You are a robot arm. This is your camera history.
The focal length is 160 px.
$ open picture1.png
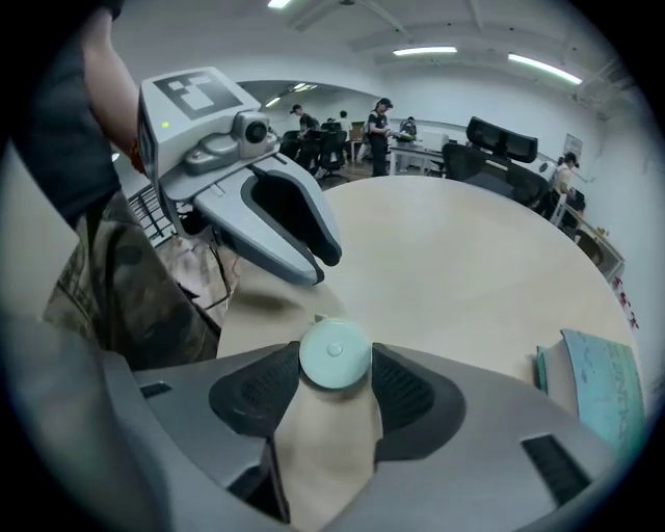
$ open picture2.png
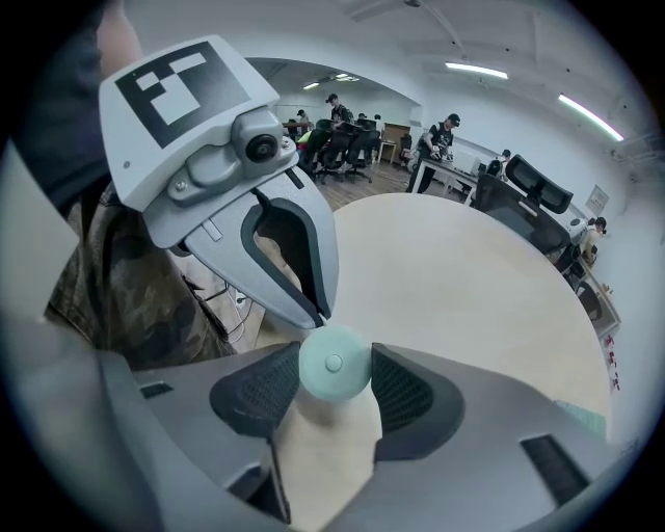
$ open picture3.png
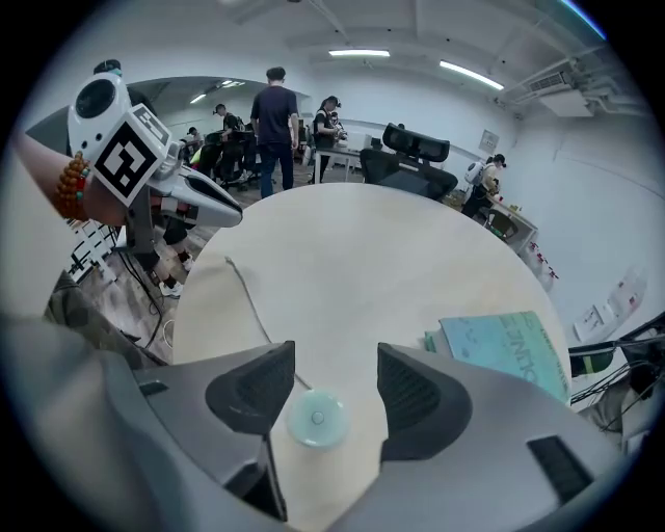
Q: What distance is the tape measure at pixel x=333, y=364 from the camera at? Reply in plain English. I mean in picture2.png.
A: The tape measure at pixel x=333, y=364 lies at roughly 88 millimeters from the camera.
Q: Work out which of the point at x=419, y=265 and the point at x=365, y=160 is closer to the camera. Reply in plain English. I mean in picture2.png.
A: Measured from the camera, the closer of the point at x=419, y=265 and the point at x=365, y=160 is the point at x=419, y=265.
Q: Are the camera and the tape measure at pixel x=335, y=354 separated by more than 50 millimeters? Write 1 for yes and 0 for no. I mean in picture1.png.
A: 1
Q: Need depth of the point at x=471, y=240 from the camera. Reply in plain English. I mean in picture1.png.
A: The point at x=471, y=240 lies at roughly 219 millimeters from the camera.
